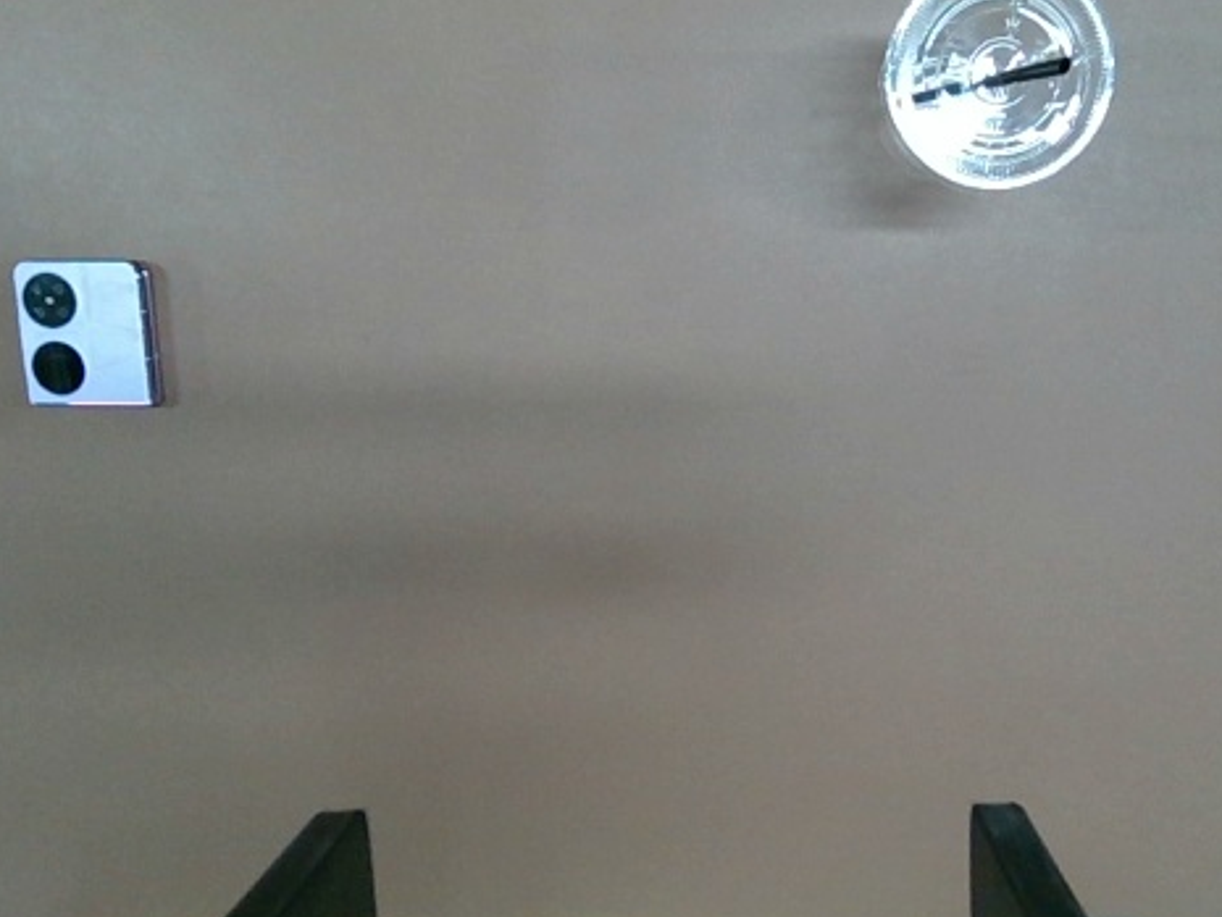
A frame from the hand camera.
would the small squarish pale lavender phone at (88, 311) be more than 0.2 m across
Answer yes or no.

No

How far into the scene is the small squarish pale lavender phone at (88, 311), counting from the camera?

588 mm

